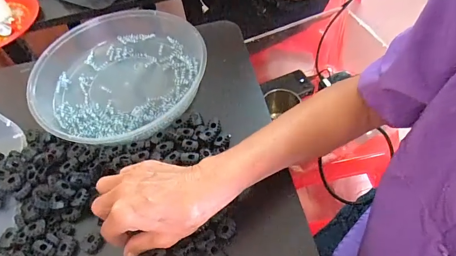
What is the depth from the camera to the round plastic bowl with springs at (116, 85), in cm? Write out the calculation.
Edge pixels: (29, 75), (204, 74)
Physical span across the line of sight ~ 23.8 cm
Apparent span = sqrt((204 - 29)**2 + (75 - 74)**2) = 175 px
Focal length ~ 330 px
Distance = focal length * physical span / apparent span = 330 * 23.8 / 175 = 44.9 cm
